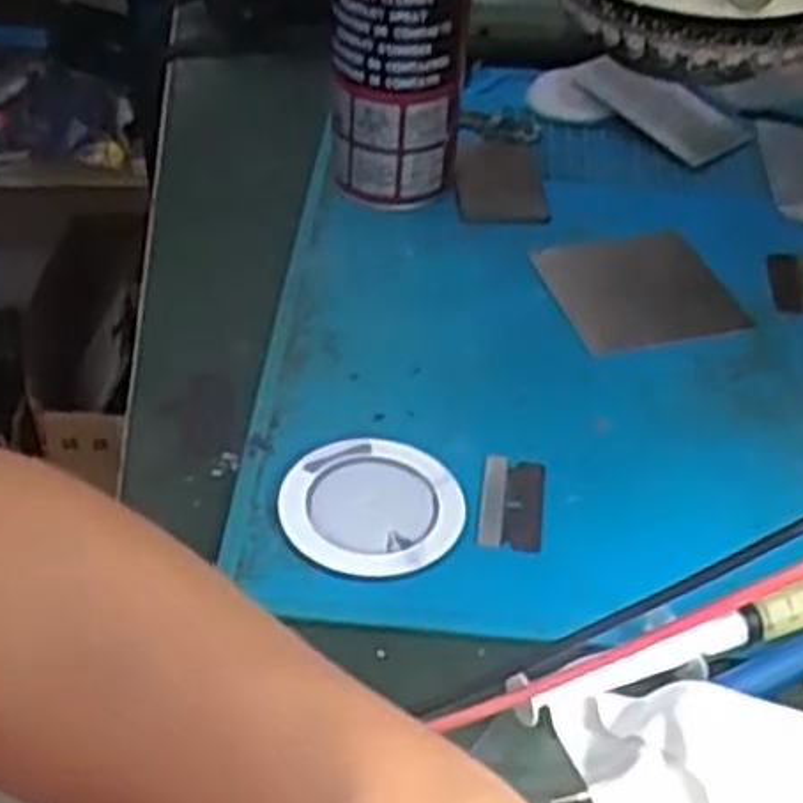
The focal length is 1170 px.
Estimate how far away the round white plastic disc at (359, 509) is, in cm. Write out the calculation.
Edge pixels: (276, 507), (467, 507)
True size ≈ 5.9 cm
Apparent size = 467 − 276 = 191 px
Depth = focal length × true size / apparent size = 1170 × 5.9 / 191 = 36.1 cm
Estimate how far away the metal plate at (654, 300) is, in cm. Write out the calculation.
Edge pixels: (530, 258), (752, 323)
True size ≈ 8.8 cm
Apparent size = √((752 − 530)² + (323 − 258)²) = 231 px
Depth = focal length × true size / apparent size = 1170 × 8.8 / 231 = 44.6 cm
